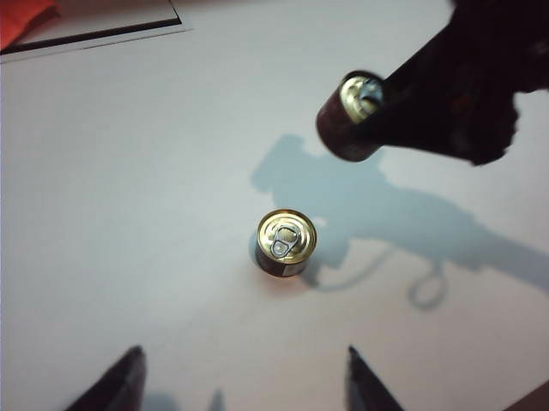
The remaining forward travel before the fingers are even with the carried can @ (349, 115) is seven inches.
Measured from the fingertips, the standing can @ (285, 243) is nine inches away.
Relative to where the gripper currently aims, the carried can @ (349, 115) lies two inches to the right and zero inches up.
